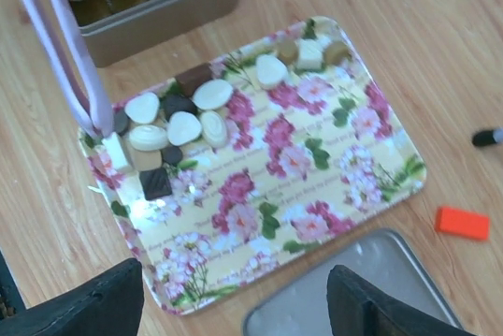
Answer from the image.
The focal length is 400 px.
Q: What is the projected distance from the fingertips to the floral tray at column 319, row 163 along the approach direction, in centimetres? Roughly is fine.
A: 23 cm
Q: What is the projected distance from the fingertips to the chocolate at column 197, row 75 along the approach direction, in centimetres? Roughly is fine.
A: 28 cm
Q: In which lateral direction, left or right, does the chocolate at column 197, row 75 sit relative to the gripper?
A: left
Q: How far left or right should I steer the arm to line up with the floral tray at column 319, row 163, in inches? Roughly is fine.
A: right by 3 in
